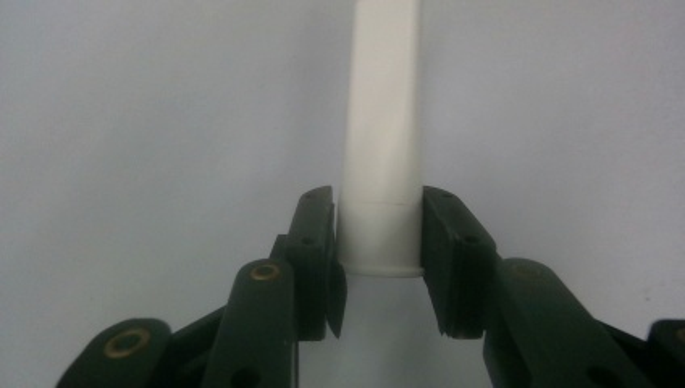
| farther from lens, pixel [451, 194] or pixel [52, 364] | pixel [52, 364] |
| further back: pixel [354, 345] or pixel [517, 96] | pixel [517, 96] |
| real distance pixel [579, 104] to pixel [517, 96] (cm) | 3 |
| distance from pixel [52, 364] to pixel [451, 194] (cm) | 15 |
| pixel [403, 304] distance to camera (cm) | 13 |
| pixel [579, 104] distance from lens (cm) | 15 |
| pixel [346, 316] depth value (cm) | 13 |
